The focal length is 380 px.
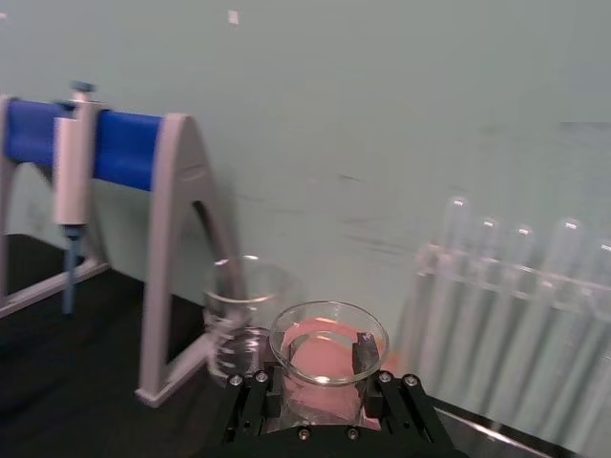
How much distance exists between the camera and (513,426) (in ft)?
1.190

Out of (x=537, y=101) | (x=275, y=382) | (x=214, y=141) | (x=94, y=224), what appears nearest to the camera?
(x=275, y=382)

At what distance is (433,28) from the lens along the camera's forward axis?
0.289 m

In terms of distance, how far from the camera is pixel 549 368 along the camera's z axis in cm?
32.7

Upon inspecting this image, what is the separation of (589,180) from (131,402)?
0.447 m

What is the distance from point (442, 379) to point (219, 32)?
1.392 ft

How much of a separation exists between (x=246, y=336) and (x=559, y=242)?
281mm

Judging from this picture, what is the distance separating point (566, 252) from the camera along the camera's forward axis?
0.946ft

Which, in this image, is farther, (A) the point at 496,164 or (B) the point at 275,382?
(A) the point at 496,164

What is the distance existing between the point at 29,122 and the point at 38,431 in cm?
32.7

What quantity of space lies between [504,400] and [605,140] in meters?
0.247

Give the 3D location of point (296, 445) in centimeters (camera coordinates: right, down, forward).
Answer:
(-0.2, 5.8, 10.0)

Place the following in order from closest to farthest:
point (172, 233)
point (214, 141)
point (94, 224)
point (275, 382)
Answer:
point (275, 382) → point (172, 233) → point (214, 141) → point (94, 224)

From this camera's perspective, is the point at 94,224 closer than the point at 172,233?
No

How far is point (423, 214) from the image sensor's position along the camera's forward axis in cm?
34.1

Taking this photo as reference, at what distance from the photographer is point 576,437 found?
335 mm

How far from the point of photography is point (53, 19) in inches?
19.58

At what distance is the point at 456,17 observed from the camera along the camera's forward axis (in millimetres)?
279

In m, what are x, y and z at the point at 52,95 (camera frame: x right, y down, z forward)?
(-0.373, -0.199, 0.554)

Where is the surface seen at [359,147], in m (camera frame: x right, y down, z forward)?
(0.052, -0.076, 0.350)

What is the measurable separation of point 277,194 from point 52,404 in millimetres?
307

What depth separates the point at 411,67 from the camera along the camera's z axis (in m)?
0.306

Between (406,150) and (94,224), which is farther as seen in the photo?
(94,224)
